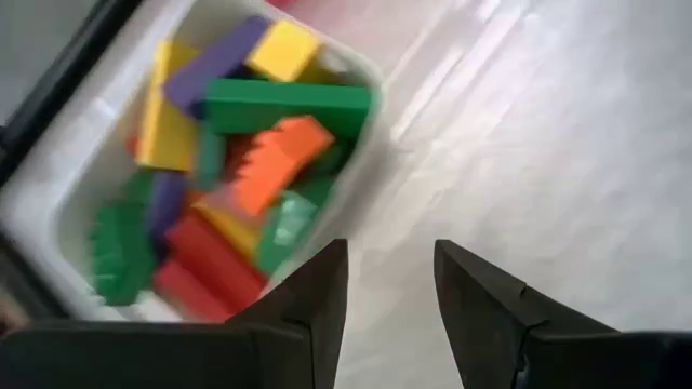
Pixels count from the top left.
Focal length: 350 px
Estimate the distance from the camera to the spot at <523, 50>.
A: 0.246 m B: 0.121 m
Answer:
A
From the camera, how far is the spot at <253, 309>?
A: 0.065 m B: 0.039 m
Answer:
A
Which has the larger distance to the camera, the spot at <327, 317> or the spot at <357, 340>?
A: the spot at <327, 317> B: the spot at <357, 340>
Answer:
B
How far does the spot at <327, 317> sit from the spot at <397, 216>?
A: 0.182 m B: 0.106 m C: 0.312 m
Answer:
A
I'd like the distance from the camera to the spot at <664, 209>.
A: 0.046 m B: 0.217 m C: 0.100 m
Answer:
B
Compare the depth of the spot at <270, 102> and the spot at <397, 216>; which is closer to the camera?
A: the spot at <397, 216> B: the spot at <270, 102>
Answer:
B
